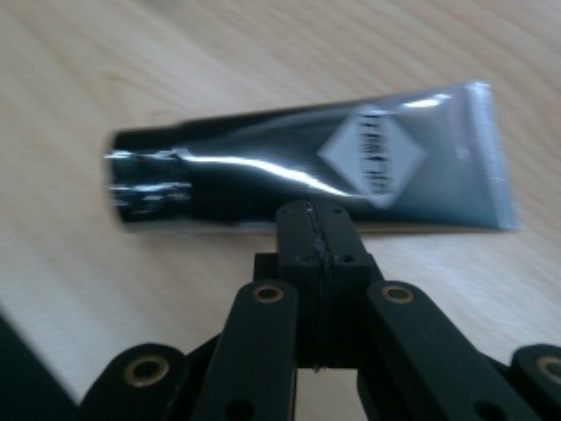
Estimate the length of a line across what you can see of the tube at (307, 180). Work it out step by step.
Real size: about 14.6 cm
Opposite edges: (116, 208), (499, 153)
Apparent size = sqrt((499 - 116)^2 + (208 - 153)^2) = 387 px
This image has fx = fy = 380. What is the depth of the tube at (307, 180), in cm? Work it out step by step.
Distance = focal length * real size / apparent size = 380 * 14.6 / 387 = 14.3 cm
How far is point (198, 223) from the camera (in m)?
0.135
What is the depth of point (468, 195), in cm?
14.1
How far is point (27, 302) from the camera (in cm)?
15.4
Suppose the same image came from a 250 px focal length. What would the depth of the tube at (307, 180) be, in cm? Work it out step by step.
Distance = focal length * real size / apparent size = 250 * 14.6 / 387 = 9.4 cm
